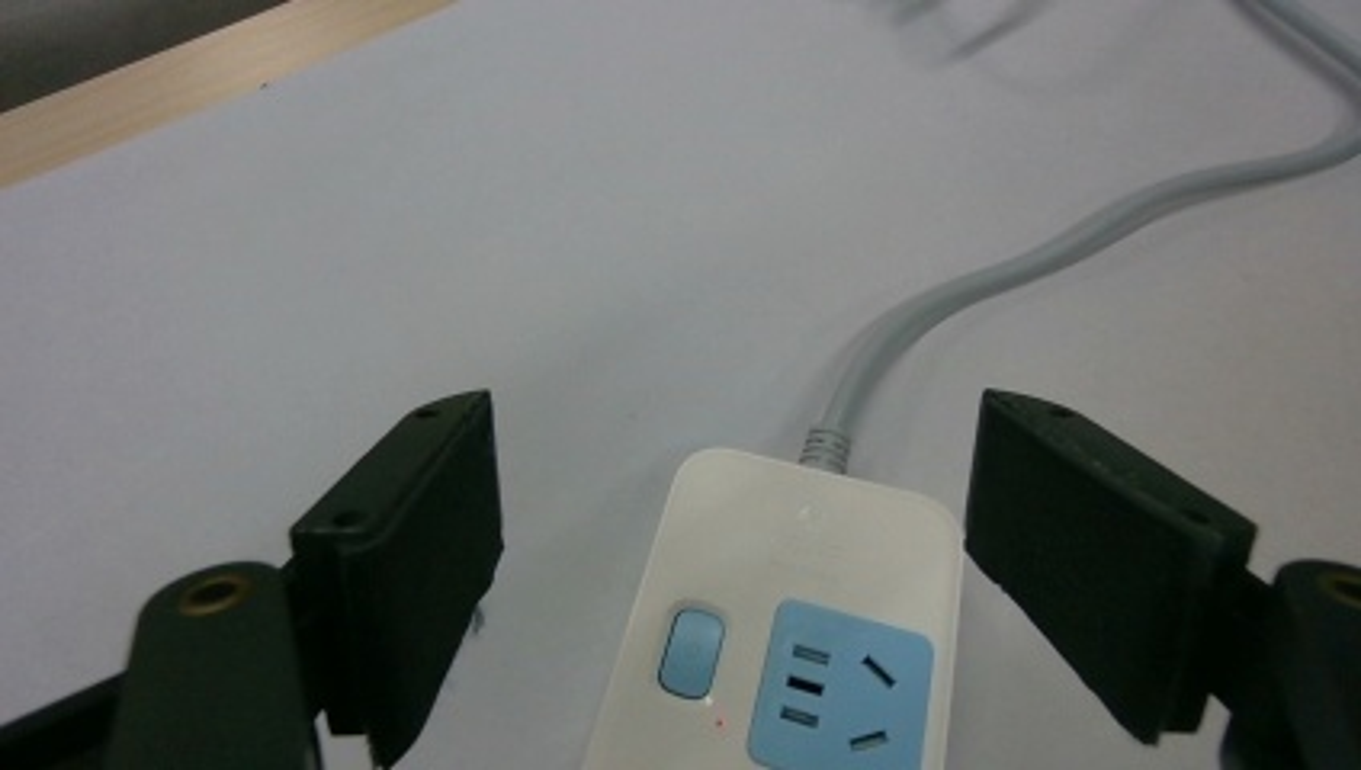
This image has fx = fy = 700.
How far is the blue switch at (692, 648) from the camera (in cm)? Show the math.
Actual size ≈ 1.8 cm
Opposite edges: (681, 693), (703, 609)
Apparent size = √((703 - 681)² + (693 - 609)²) = 87 px
Depth = focal length × actual size / apparent size = 700 × 1.8 / 87 = 14.5 cm
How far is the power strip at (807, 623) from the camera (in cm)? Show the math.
Actual size ≈ 7.1 cm
Opposite edges: (632, 607), (955, 637)
Apparent size = √((955 - 632)² + (637 - 607)²) = 324 px
Depth = focal length × actual size / apparent size = 700 × 7.1 / 324 = 15.3 cm
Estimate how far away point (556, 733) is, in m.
0.172
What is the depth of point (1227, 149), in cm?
26.4
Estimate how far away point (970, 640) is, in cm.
17.9
